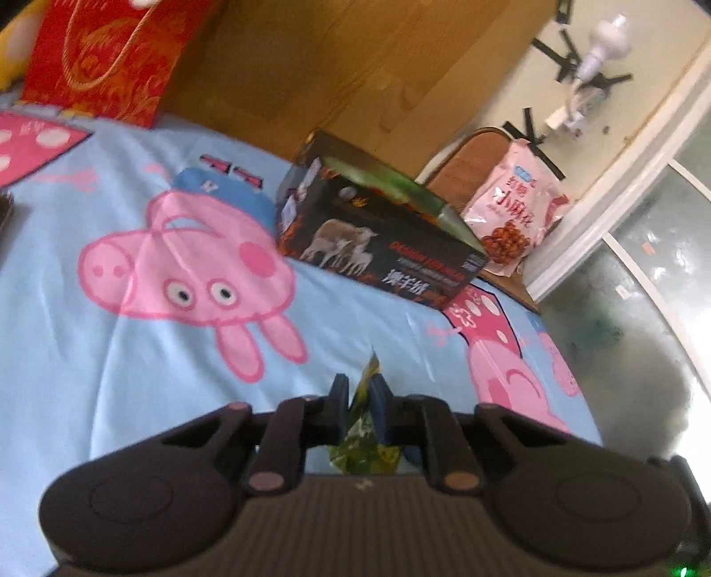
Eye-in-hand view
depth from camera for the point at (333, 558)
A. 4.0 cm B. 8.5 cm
A.

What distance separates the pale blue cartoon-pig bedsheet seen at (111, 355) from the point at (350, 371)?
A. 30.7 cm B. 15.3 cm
B.

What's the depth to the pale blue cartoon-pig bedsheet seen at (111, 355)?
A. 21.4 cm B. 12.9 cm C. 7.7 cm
B.

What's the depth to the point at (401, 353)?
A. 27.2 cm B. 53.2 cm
A.

